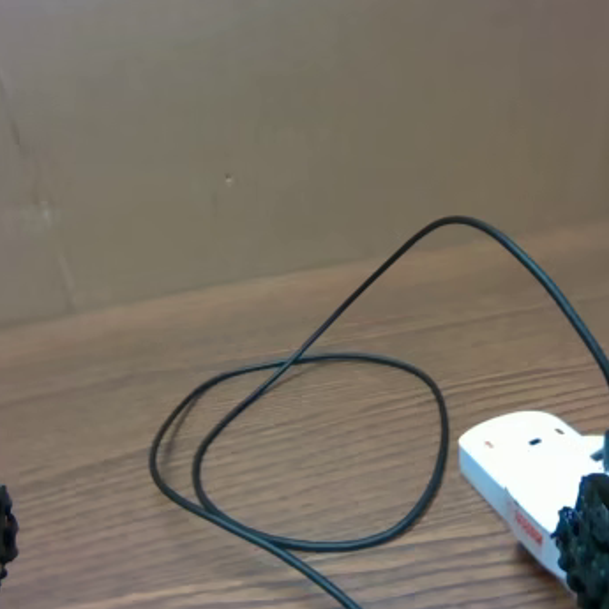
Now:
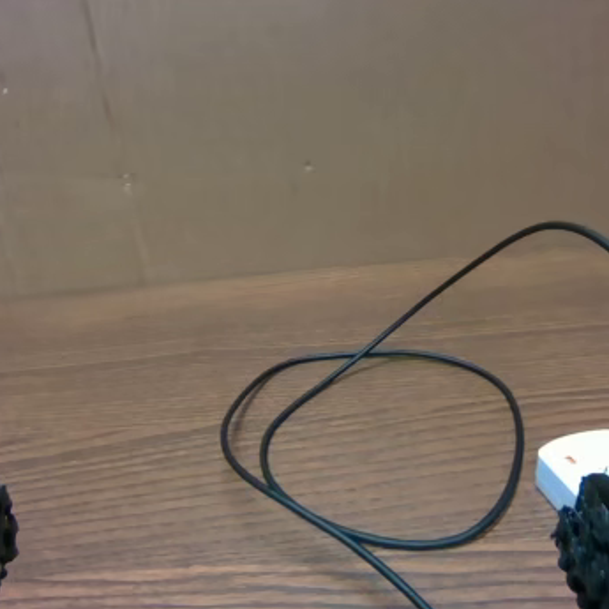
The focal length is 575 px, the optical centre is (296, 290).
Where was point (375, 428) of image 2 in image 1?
[306, 433]
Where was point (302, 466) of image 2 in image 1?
[235, 480]
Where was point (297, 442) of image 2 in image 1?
[229, 456]
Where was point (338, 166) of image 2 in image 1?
[258, 176]
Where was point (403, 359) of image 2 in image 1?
[332, 362]
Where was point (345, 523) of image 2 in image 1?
[277, 532]
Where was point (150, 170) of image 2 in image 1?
[68, 194]
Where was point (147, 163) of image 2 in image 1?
[64, 187]
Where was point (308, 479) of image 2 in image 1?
[240, 492]
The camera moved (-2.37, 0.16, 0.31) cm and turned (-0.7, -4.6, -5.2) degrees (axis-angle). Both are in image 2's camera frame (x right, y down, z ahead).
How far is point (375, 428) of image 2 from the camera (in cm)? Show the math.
Match in image 1: (306, 433)
Lens distortion: small
Without the rotation = (306, 433) rotated by (0.7, 4.6, 5.2) degrees = (339, 428)
Shift in x = 339 - 375 = -36 px
Pixels from centre = 339 - 296 = 43 px
Depth = (focal length · move right - pixels from centre · move ahead) / shift = (575 · (-2.37) - 43 · 0.31) / (-36) = (-1362.75 - 13.33) / (-36) = -1376.08 / (-36) = 38.2 cm
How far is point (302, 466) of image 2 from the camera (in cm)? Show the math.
Match in image 1: (235, 480)
Lens distortion: small
Without the rotation = (235, 480) rotated by (0.7, 4.6, 5.2) degrees = (265, 467)
Shift in x = 265 - 302 = -37 px
Pixels from centre = 265 - 296 = -31 px
Depth = (focal length · move right - pixels from centre · move ahead) / shift = (575 · (-2.37) - (-31) · 0.31) / (-37) = (-1362.75 - (-9.61)) / (-37) = -1353.14 / (-37) = 36.6 cm
